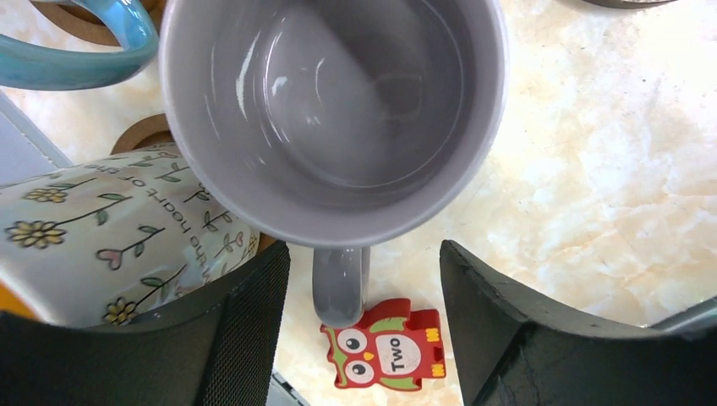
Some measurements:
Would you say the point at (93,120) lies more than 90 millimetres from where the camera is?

yes

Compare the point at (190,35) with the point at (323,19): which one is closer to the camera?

the point at (190,35)

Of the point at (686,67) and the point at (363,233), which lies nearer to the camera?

the point at (363,233)

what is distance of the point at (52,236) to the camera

102 millimetres

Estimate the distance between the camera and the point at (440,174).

100 millimetres

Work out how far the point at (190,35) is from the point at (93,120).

160 millimetres

